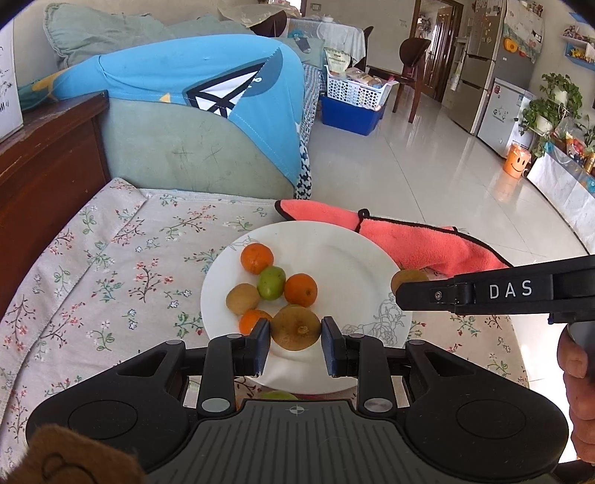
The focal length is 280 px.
Estimate how far the pink towel @ <416, 246> lies from the refrigerator @ <488, 61> in the physical scene. Answer: Roughly 3091 mm.
What is the true 3D distance from the white plate @ <352, 271> to the green fruit @ <271, 281>? Answer: Roughly 96 mm.
Give your best guess for how wide the green fruit @ <271, 281> is. Answer: Roughly 24 mm.
What distance is the pink towel @ <416, 246> from the camera at? Answer: Roughly 307 mm.
